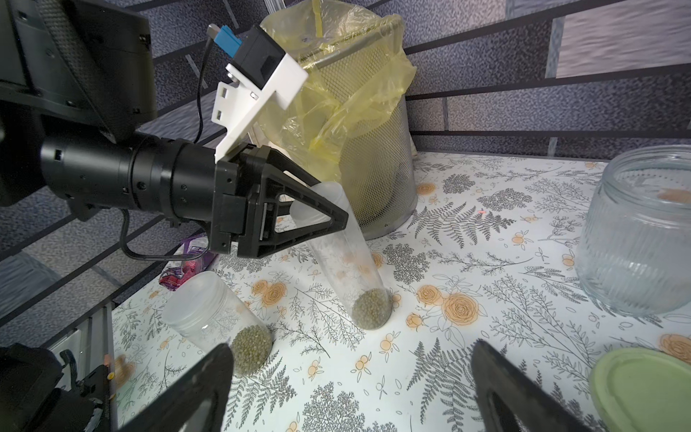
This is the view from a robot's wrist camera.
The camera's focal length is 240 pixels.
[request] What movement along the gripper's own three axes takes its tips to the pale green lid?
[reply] right: 22.3 centimetres; down: 11.8 centimetres; forward: 4.9 centimetres
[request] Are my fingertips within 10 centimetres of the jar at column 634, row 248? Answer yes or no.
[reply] no
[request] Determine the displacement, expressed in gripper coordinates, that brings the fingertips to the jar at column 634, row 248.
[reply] right: 23.2 centimetres; down: 2.1 centimetres; forward: 10.5 centimetres
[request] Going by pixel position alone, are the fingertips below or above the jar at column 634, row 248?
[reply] below
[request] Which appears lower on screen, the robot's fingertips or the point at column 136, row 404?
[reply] the point at column 136, row 404
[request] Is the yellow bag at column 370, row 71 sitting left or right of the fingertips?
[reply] right
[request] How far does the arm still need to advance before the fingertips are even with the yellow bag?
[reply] 25.8 centimetres
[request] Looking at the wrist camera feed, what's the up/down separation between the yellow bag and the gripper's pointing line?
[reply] up: 10.5 centimetres
